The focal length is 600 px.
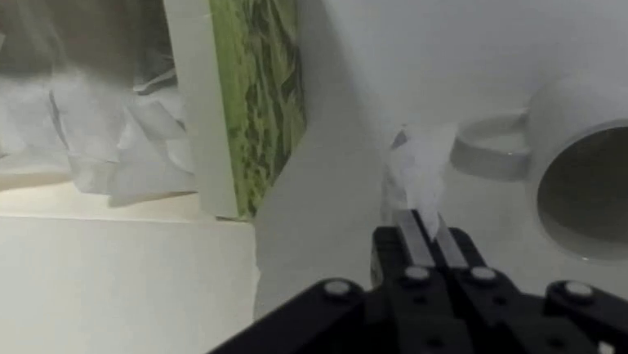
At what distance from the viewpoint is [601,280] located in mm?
395

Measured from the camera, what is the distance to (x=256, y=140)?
0.28m

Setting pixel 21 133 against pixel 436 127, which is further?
pixel 436 127

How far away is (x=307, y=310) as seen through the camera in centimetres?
11.4

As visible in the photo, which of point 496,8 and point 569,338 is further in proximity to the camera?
point 496,8

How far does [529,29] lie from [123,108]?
224 millimetres

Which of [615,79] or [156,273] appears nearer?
[156,273]

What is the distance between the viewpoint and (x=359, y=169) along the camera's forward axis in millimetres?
395

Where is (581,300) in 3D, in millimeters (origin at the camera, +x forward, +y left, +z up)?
(119, -54, -25)

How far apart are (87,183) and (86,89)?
4.9 cm

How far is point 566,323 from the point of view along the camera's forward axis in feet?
0.34

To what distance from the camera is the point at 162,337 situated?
292 mm

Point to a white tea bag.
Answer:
[417, 161]

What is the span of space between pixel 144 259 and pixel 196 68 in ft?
0.34

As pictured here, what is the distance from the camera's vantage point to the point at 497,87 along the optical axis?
1.154 feet

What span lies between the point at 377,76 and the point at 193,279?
0.17m

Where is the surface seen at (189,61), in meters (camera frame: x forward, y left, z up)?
(0.238, 0.050, 0.046)

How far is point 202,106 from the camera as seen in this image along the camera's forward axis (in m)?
0.25
